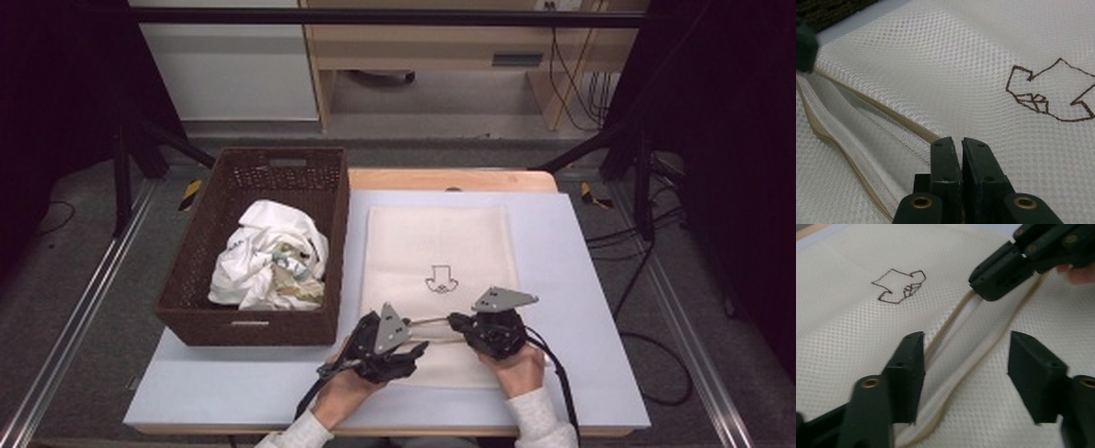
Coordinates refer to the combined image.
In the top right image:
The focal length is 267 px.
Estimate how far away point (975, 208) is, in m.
0.078
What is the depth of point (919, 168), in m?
0.141
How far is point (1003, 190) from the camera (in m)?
0.076
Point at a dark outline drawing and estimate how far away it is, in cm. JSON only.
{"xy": [1052, 93], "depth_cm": 17.5}
